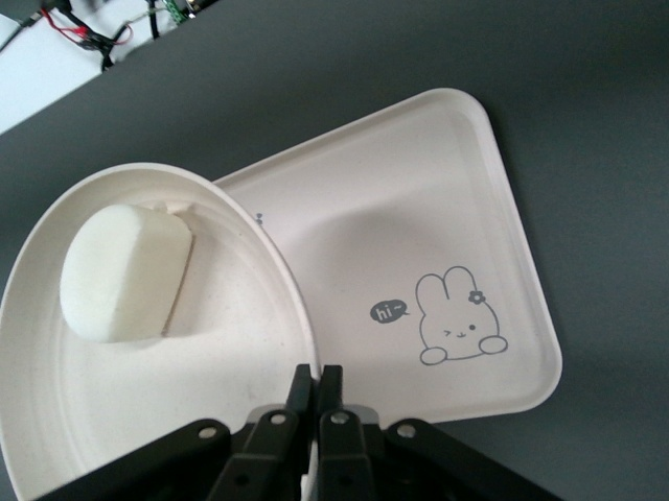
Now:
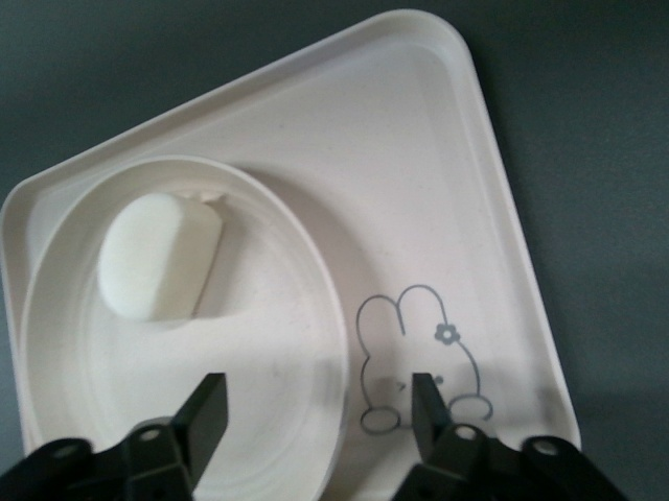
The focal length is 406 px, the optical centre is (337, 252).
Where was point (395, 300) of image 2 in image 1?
[442, 276]
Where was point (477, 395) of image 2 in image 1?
[497, 335]
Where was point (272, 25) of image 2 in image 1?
[350, 92]
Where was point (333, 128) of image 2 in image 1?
[396, 164]
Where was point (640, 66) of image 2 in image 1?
[597, 124]
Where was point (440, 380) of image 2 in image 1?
[473, 327]
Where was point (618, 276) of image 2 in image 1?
[585, 257]
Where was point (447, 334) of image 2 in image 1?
[477, 297]
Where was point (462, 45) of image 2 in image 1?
[483, 111]
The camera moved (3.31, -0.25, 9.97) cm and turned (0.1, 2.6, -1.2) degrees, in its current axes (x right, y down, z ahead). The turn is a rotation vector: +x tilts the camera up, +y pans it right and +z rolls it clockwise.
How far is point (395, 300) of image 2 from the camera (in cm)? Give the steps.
Same point in image 1: (442, 276)
Lens distortion: small
Without the rotation = (442, 276) rotated by (-0.1, -2.6, 1.2) degrees = (422, 278)
Parallax in x = 422 - 395 = 27 px
Pixels from centre = 422 - 337 = 85 px
Depth = (focal length * move right - pixels from centre * move ahead) / parallax = (406 * 3.31 - 85 * 9.97) / 27 = (1343.86 - 847.45) / 27 = 496.41 / 27 = 18.4 cm
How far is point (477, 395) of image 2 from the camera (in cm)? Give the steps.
Same point in image 1: (497, 335)
Lens distortion: small
Without the rotation = (497, 335) rotated by (-0.1, -2.6, 1.2) degrees = (474, 337)
Parallax in y = 337 - 395 = -58 px
Pixels from centre = 337 - 252 = 85 px
Depth = (focal length * move down - pixels from centre * move ahead) / parallax = (406 * (-0.25) - 85 * 9.97) / (-58) = (-101.5 - 847.45) / (-58) = -948.95 / (-58) = 16.4 cm
